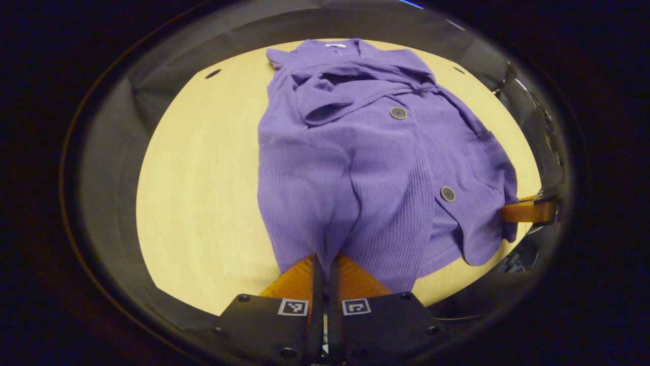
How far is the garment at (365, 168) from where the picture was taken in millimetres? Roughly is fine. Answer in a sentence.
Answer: The range from the camera to the garment at (365, 168) is 157 mm.
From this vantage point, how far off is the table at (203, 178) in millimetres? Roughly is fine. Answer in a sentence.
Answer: The estimated depth of the table at (203, 178) from the camera is 180 mm.
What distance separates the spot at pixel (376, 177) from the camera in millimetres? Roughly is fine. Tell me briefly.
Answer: The depth of the spot at pixel (376, 177) is 154 mm.
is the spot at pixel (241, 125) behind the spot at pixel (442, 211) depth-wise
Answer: Yes
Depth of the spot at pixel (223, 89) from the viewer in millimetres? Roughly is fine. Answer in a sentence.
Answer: From the viewpoint of this photo, the spot at pixel (223, 89) is 250 mm away.
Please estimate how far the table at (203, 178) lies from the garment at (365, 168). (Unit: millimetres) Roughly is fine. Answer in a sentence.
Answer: The vector from the table at (203, 178) to the garment at (365, 168) has a length of 210 mm.
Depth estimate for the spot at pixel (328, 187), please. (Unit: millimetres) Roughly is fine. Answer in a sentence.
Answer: The estimated depth of the spot at pixel (328, 187) from the camera is 151 mm.
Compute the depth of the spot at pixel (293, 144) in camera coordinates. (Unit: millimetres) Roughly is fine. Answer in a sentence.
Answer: The distance from the camera to the spot at pixel (293, 144) comes out to 164 mm.
